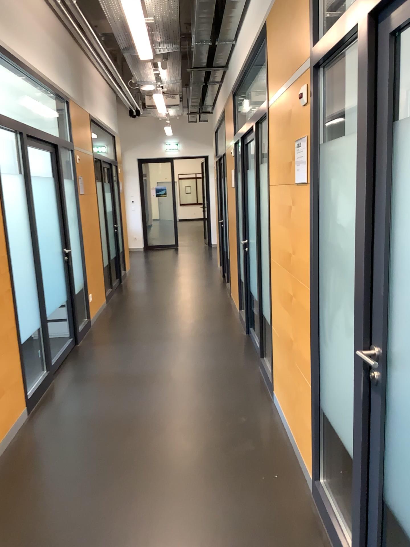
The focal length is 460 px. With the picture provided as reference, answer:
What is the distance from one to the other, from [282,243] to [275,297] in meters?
0.43

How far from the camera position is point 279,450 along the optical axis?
106 inches

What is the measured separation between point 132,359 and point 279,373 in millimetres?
1712

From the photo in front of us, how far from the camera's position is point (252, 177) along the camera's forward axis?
14.4ft

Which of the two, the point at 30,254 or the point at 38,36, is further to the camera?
the point at 38,36

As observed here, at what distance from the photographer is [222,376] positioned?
382 cm

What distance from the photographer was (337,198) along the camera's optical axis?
70.4 inches

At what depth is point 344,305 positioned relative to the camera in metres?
1.79

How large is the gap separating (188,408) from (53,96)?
3149 millimetres

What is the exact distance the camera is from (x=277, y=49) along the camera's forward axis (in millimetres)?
2535

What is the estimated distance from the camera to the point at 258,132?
4.11 m

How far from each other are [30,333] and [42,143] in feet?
5.77

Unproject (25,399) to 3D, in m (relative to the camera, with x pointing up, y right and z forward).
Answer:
(-0.95, -1.28, 3.27)

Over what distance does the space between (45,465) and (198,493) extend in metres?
0.95

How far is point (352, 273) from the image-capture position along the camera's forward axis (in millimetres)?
1678

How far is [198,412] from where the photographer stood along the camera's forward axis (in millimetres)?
3219

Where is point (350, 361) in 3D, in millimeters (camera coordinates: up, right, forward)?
(-362, 566, 1763)

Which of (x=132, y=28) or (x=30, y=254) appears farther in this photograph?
(x=132, y=28)

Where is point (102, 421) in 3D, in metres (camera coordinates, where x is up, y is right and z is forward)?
(-1.06, -0.71, 3.16)

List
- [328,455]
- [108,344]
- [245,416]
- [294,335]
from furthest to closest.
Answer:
[108,344] → [245,416] → [294,335] → [328,455]

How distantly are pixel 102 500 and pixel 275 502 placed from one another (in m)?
0.88

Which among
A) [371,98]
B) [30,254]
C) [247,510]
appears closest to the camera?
[371,98]

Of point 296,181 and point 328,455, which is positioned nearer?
point 328,455
